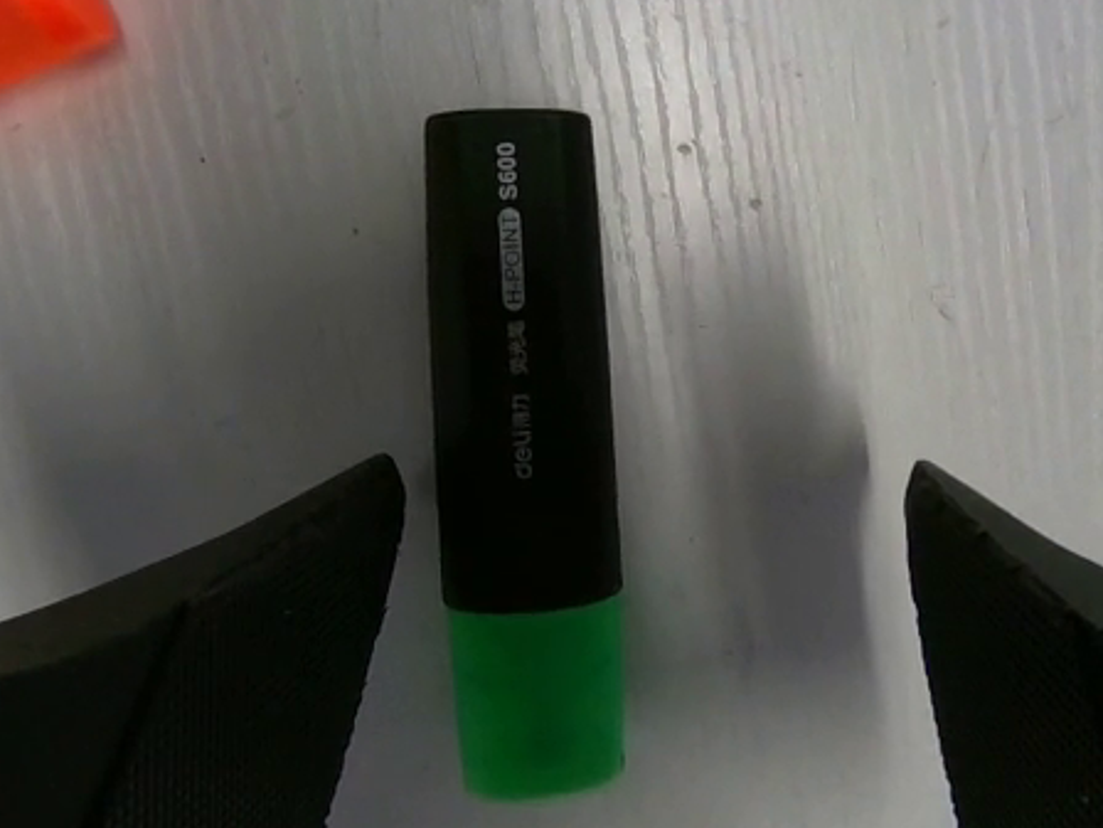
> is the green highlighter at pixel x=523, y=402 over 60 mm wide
No
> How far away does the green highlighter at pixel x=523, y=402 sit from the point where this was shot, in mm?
140
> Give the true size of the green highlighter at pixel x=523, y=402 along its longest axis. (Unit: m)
0.102
